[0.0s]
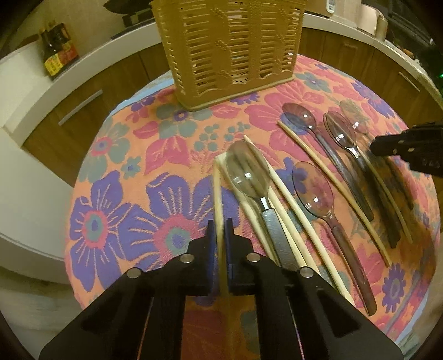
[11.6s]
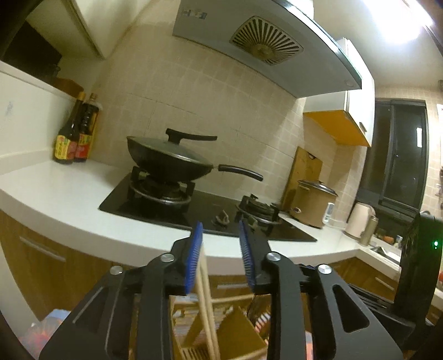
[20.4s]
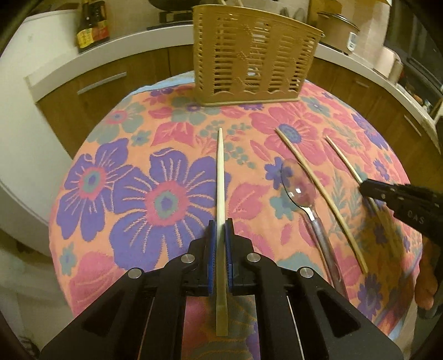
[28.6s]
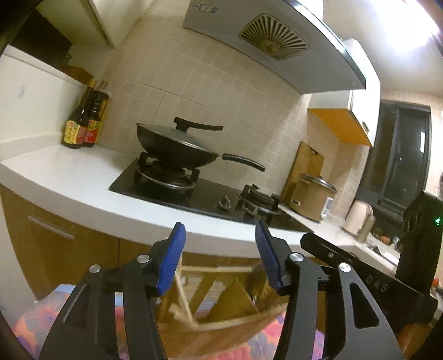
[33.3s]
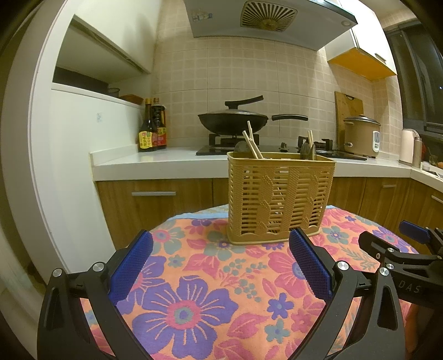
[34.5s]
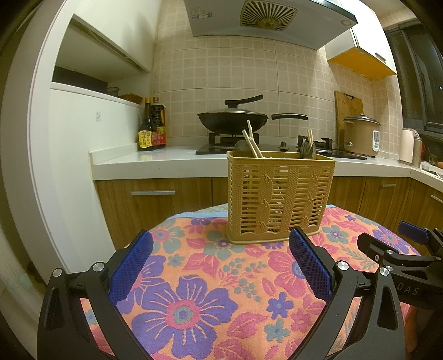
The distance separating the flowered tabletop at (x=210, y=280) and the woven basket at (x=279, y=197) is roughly 15.8 cm.
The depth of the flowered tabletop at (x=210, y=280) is 19.8 cm.
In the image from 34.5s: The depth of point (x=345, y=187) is 49.6 cm.
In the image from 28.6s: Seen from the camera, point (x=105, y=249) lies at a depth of 27.2 cm.
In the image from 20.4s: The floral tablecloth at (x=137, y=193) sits 14.2 cm from the camera.
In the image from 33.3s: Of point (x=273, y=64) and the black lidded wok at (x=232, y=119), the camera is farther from point (x=273, y=64).
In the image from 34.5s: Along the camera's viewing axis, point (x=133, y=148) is 72.6 cm out.
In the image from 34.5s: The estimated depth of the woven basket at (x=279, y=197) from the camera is 25.1 cm.
